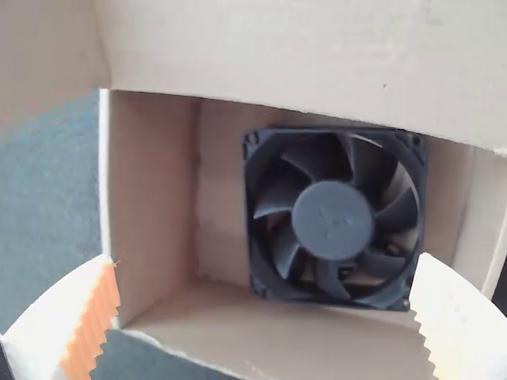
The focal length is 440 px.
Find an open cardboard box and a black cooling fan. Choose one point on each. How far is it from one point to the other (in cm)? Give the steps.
Open cardboard box: at (151, 229), depth ≈ 23.0 cm
Black cooling fan: at (333, 216), depth ≈ 21.7 cm
Offset across the image ≈ 9.6 cm
Depth offset = 23.0 - 21.7 = 1.3 cm
Straight-line distance = √(offset across the image² + depth offset²) = √(9.6² + 1.3²) = 9.7 cm
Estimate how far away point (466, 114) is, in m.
0.127
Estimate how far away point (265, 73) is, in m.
0.146
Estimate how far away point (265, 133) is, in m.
0.217
